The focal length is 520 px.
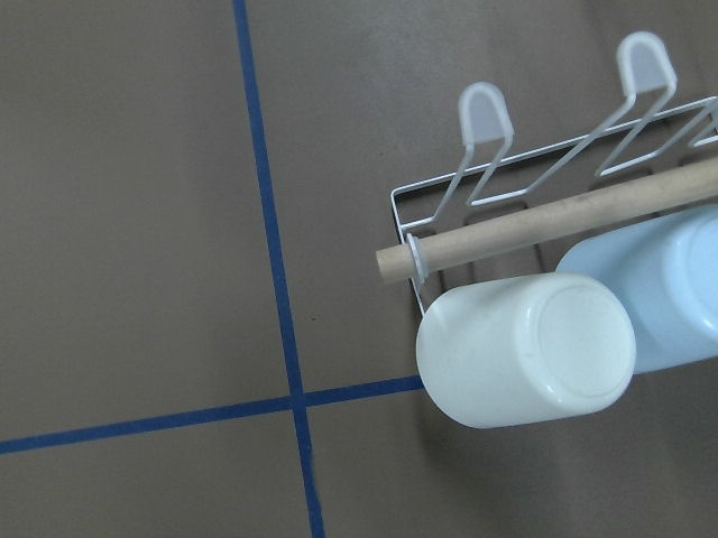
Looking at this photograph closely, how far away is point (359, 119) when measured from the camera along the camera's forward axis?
0.383m

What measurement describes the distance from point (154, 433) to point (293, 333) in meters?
0.129

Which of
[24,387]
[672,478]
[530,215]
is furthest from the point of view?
[24,387]

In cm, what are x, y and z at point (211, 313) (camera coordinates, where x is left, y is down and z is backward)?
(11.1, 3.4, -38.7)

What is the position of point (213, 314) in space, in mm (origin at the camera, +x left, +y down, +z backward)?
(109, 35, -387)

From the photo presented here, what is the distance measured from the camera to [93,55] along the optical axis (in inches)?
16.25

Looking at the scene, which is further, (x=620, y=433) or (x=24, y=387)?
(x=24, y=387)

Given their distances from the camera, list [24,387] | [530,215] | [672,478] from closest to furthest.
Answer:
[530,215]
[672,478]
[24,387]

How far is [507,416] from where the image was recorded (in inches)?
8.97

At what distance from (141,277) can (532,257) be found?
0.289 meters

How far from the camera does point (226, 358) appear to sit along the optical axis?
38.3 cm

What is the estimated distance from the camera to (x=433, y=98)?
377mm

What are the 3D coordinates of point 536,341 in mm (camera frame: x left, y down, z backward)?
(-68, 29, -201)

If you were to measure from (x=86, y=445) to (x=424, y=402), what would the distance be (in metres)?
0.257

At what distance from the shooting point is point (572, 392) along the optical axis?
199mm

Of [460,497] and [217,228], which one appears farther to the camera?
[217,228]

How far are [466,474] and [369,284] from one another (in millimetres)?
148

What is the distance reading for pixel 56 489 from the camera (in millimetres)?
393

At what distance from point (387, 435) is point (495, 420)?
0.460 ft

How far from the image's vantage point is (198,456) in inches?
15.00

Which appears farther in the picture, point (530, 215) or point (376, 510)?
point (376, 510)

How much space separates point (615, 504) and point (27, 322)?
449 mm

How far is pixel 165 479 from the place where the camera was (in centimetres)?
38.3
